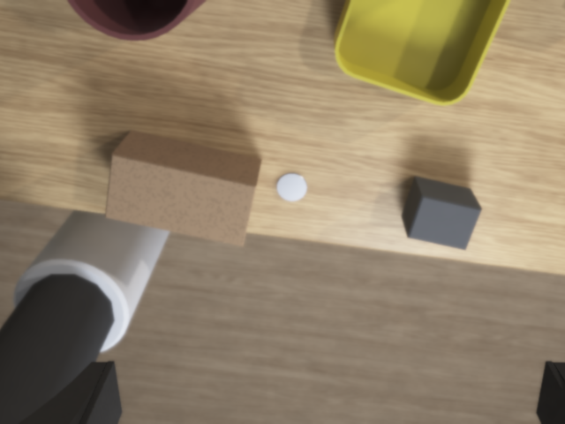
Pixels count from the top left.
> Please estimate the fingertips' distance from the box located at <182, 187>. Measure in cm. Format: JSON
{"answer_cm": 27.6}
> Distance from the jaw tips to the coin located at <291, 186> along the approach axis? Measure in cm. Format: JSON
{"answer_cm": 30.6}
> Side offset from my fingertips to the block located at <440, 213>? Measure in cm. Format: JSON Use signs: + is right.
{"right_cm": 8.7}
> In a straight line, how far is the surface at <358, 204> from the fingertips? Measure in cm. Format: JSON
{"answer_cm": 32.1}
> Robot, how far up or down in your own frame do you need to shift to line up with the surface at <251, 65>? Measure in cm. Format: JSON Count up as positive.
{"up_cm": 1.8}
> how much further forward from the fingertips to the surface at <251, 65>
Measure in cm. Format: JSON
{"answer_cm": 30.6}
